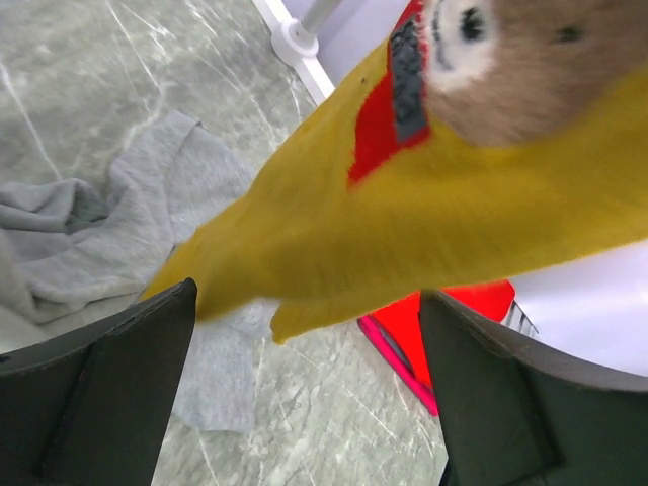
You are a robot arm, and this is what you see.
(1) Tell me the distance from the camera to the point at (207,354). A rough figure will do.
Solution: 0.32 m
(2) As seen in the photo, which lies farther from the camera: the point at (38,158) or the point at (397,383)?
Solution: the point at (397,383)
(3) How much distance lies between the point at (280,405) and the point at (38,158), point to point? A rough figure will do.
Solution: 0.28 m
(4) If you stretched a string from the point at (300,400) straight to the point at (207,354), how long would it be? A rough figure will do.
Solution: 0.10 m
